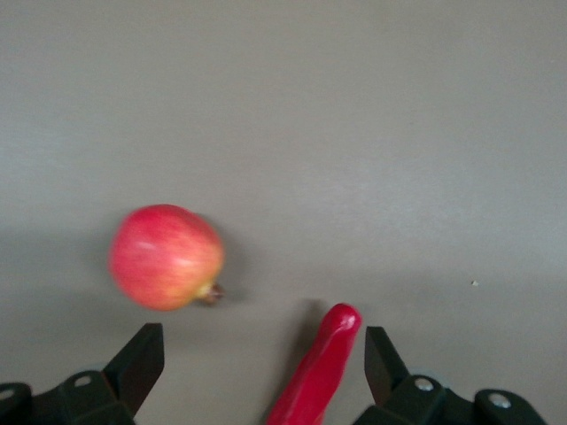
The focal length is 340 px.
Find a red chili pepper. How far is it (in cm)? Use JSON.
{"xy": [302, 403], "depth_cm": 26.1}
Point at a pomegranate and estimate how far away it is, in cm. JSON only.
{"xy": [166, 258], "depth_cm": 21.8}
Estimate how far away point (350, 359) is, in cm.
31.1
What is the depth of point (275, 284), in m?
0.303
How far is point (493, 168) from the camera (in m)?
0.346
